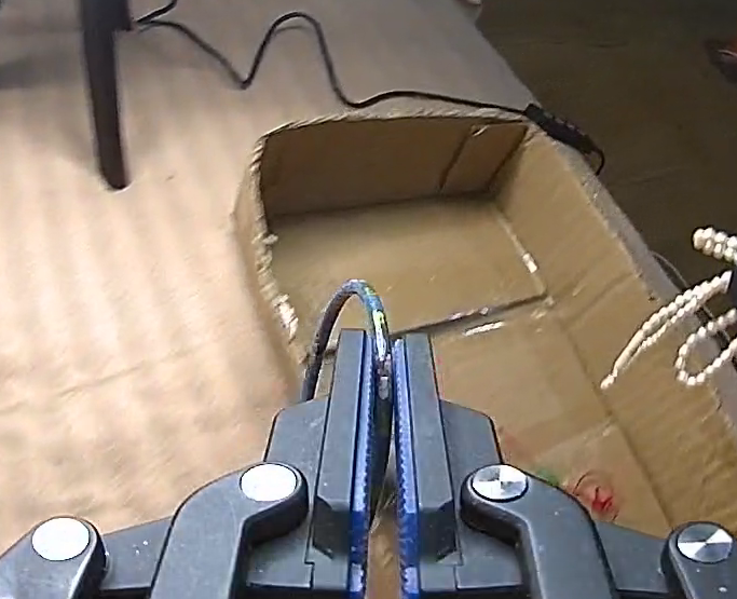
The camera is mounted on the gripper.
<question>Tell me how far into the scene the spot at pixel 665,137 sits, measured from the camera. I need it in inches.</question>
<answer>45.1 in</answer>
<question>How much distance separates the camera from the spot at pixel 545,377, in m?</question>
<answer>0.334 m</answer>
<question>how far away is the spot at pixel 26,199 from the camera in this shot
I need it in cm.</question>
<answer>29.9 cm</answer>
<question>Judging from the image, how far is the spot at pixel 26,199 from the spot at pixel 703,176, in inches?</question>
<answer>45.4 in</answer>
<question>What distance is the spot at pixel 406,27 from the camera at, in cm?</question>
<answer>47.6 cm</answer>
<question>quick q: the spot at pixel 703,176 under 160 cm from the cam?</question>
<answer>yes</answer>
